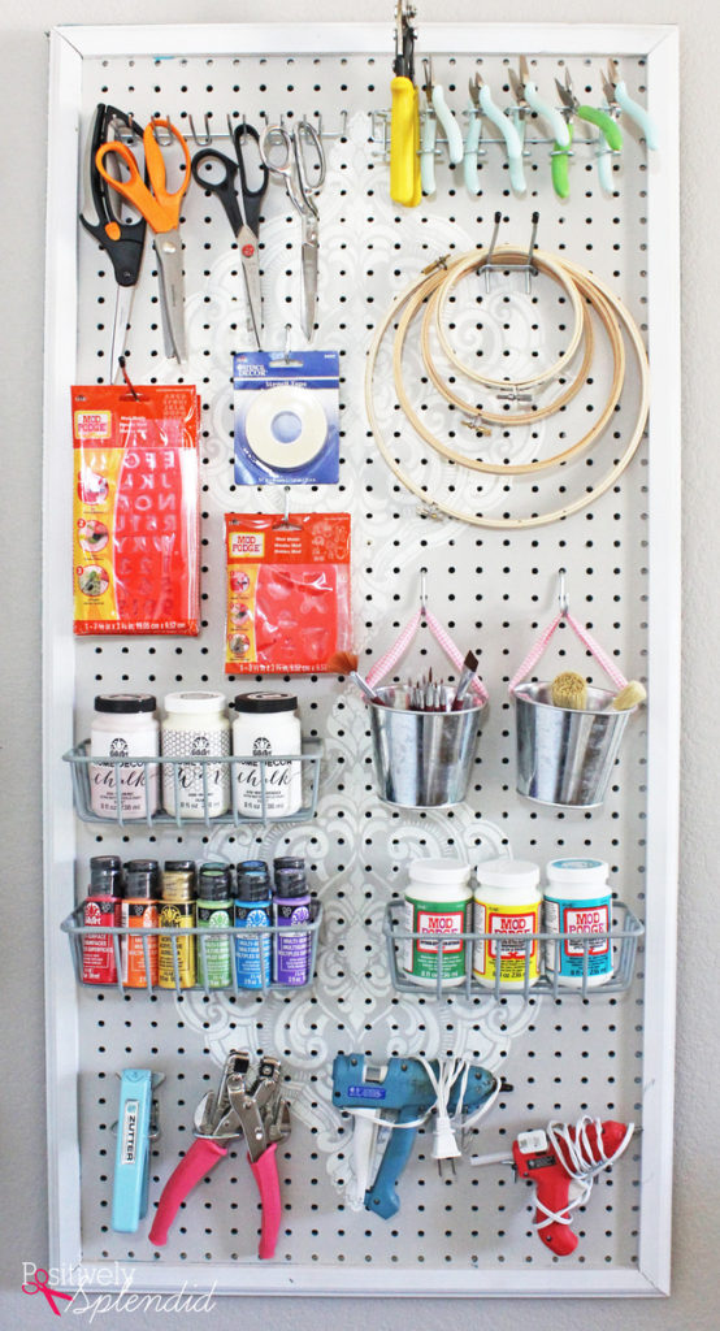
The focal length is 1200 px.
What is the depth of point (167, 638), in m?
1.169
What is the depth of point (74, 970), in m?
1.168
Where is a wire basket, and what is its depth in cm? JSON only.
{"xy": [521, 944], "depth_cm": 109.3}
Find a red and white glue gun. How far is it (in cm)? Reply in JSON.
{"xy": [563, 1170], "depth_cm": 113.9}
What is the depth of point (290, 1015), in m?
1.175
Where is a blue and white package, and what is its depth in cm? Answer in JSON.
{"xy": [286, 419], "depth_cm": 114.5}
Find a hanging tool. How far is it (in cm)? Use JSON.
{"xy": [112, 225], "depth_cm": 114.1}
